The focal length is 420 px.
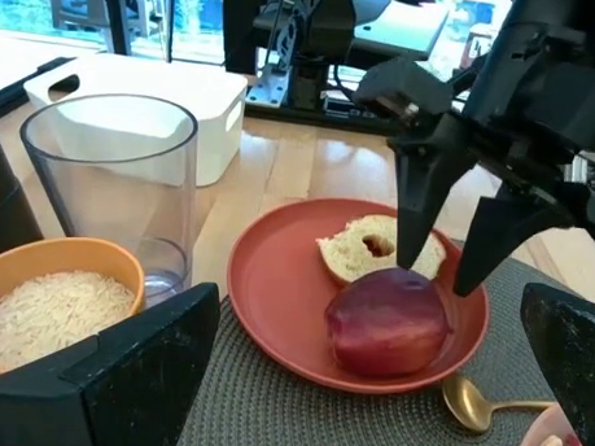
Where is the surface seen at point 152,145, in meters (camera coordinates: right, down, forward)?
(-0.094, -0.051, 0.283)

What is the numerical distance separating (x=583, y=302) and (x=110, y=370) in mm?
93

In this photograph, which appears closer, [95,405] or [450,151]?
[95,405]

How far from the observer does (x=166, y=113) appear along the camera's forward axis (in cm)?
27.4

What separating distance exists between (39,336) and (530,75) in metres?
0.279

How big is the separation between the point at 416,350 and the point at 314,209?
0.179 m

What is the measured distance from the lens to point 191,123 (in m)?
0.261

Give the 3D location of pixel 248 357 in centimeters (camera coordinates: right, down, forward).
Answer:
(-3.3, 9.2, 28.9)

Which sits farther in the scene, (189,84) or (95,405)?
(189,84)

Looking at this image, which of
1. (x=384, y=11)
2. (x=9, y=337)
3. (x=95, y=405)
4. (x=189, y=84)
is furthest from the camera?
(x=384, y=11)

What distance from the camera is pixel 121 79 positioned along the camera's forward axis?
0.513 meters

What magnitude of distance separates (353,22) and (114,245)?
44.6 cm

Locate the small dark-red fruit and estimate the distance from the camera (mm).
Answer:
[389,322], 252 mm

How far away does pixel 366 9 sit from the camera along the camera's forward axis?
974 millimetres

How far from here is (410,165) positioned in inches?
9.86

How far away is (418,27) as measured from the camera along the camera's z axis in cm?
89.1

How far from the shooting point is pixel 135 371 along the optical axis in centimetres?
7.2

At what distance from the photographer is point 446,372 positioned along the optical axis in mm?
255
